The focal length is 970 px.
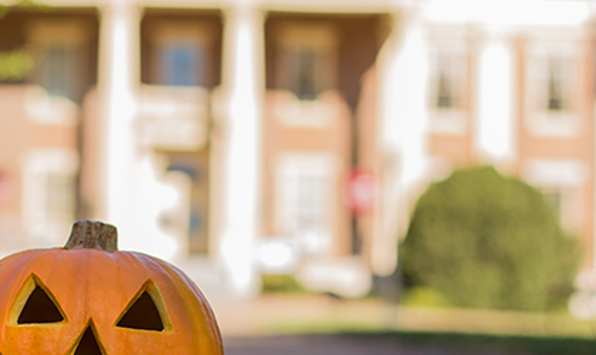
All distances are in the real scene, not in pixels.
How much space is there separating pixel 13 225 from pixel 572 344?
1923cm

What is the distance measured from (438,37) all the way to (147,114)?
869cm

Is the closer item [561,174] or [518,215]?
[518,215]

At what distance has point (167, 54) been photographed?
27465mm

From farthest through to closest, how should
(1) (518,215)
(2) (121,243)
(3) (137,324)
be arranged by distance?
(2) (121,243) > (1) (518,215) > (3) (137,324)

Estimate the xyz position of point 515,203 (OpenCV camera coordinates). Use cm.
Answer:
(386, 47, 1757)

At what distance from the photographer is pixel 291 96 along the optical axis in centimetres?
2773

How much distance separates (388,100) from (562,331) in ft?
41.0

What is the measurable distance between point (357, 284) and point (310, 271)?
1.52 metres

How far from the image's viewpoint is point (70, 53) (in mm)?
27160

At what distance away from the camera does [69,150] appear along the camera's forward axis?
2675 centimetres

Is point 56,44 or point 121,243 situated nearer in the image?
point 121,243

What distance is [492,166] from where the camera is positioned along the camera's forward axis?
732 inches

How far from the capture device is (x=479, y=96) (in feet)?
91.7

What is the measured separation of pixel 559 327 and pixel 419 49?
1255 centimetres

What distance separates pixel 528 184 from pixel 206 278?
359 inches

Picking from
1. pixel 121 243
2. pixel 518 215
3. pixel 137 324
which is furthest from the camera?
pixel 121 243

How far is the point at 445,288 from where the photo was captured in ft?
58.9

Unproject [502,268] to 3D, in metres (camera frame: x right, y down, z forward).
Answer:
(3.65, 1.65, 17.53)

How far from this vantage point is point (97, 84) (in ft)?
88.3

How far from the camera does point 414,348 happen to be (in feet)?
36.6

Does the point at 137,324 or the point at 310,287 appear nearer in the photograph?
the point at 137,324

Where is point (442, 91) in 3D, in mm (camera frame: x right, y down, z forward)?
(4109, -2419, 28300)
